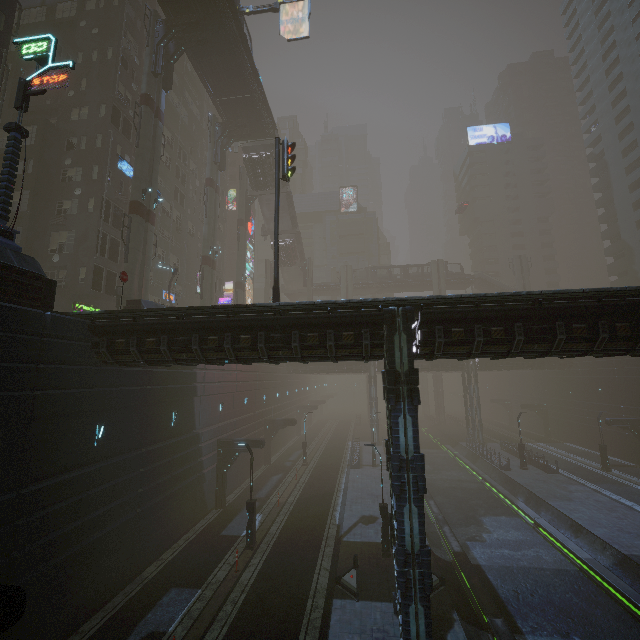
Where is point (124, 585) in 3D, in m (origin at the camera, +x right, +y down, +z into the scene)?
(-9.16, 12.44, 14.99)

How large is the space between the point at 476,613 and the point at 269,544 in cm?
1077

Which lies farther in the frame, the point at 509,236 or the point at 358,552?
the point at 509,236

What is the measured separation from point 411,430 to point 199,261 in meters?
41.8

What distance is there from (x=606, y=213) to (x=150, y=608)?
75517mm

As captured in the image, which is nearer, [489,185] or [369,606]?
[369,606]

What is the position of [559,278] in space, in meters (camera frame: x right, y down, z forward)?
(51.50, -8.92, 68.81)

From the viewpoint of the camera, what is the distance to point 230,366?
90.2ft

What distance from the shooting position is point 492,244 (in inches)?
2832

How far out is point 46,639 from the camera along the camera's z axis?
11289 millimetres

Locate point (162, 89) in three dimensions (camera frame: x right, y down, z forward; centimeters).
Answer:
(-1307, -1913, 2656)

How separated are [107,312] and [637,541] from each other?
29841 millimetres

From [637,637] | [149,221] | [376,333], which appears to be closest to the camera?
[376,333]

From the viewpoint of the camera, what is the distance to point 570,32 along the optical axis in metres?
61.7

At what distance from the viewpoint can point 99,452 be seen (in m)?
13.9

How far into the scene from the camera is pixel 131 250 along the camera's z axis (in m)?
22.4

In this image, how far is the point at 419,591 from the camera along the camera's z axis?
10.6 m

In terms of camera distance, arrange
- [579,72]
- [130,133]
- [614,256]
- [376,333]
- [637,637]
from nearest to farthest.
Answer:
[376,333] < [637,637] < [130,133] < [614,256] < [579,72]

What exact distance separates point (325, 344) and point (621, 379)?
40.1 meters

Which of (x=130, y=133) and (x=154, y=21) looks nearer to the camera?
(x=154, y=21)

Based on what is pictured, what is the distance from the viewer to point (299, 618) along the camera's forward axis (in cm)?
1277

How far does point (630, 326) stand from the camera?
10.8 meters

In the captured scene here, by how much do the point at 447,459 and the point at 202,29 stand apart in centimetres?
5161
